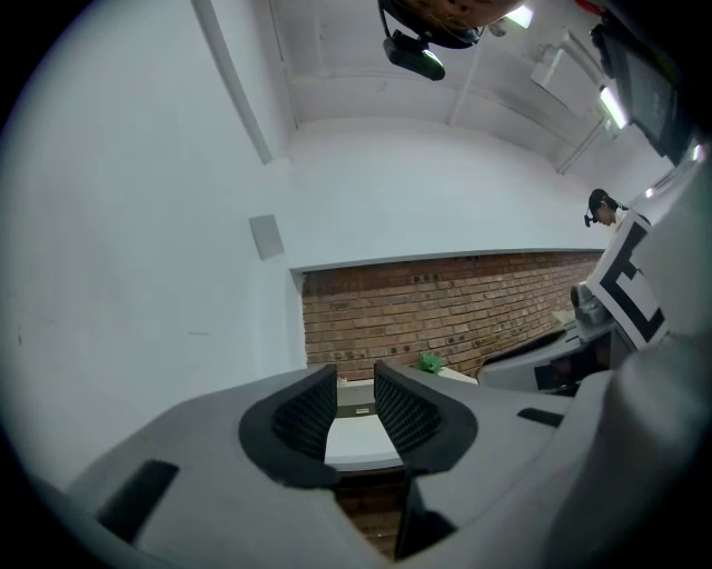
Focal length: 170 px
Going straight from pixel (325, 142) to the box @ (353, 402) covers 183.0 cm.
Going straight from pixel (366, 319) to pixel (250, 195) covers 97.1 cm.
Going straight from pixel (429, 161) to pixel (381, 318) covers 133.1 cm.
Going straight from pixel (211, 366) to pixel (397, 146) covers 187.6 cm.
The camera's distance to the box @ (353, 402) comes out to 49.9 cm.
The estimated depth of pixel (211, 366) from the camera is 40.9 cm.
